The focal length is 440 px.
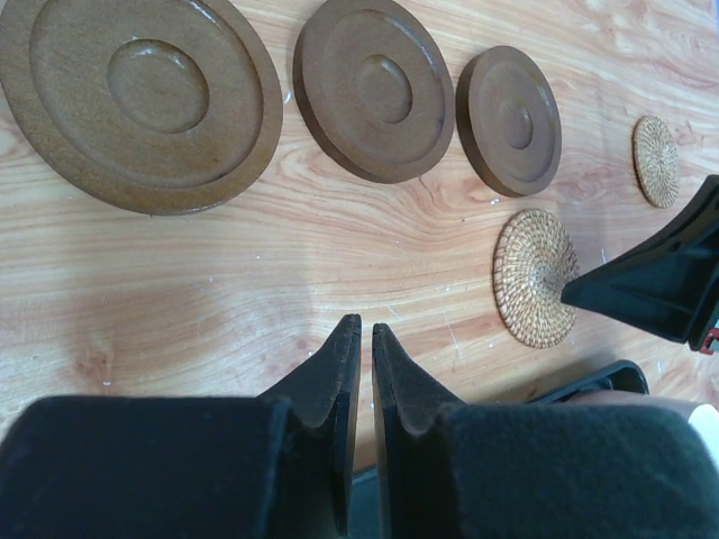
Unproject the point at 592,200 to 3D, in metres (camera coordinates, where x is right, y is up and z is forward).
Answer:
(0.204, 0.066, 0.394)

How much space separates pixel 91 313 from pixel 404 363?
0.14 m

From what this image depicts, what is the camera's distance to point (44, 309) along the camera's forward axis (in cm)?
16.6

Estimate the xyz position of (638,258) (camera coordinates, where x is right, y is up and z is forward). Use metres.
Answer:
(0.181, 0.010, 0.290)

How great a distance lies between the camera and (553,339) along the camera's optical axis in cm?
34.4

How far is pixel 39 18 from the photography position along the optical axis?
0.534ft

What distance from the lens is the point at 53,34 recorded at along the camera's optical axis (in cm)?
16.5

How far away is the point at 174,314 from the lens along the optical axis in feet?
0.63

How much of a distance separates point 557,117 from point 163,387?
33.9 cm

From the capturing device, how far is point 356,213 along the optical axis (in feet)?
0.82

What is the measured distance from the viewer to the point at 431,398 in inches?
3.21

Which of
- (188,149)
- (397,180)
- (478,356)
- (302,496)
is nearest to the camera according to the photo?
(302,496)

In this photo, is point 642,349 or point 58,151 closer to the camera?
point 58,151

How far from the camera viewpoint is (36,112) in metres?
0.16

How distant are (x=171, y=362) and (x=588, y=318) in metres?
0.34

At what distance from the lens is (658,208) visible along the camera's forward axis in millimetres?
468

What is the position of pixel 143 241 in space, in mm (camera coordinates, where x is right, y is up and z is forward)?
(-96, 14, 187)

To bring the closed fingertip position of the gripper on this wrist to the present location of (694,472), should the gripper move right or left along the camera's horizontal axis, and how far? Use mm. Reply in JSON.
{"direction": "right", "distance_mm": 24}

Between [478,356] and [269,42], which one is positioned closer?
[269,42]

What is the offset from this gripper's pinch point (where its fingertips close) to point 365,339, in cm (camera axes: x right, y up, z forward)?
(0.0, -1.9, 9.7)

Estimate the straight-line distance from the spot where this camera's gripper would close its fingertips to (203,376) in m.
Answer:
0.09

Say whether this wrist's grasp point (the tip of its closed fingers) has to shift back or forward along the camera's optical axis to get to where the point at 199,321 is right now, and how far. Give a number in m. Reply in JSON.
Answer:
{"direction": "forward", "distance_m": 0.048}

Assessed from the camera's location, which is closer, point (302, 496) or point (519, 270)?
point (302, 496)

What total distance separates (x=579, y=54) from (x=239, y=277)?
374 mm

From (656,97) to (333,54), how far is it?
1.409 feet

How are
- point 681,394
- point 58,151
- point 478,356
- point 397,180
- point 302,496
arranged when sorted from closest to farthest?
1. point 302,496
2. point 58,151
3. point 397,180
4. point 478,356
5. point 681,394

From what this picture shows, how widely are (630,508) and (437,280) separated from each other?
0.831ft
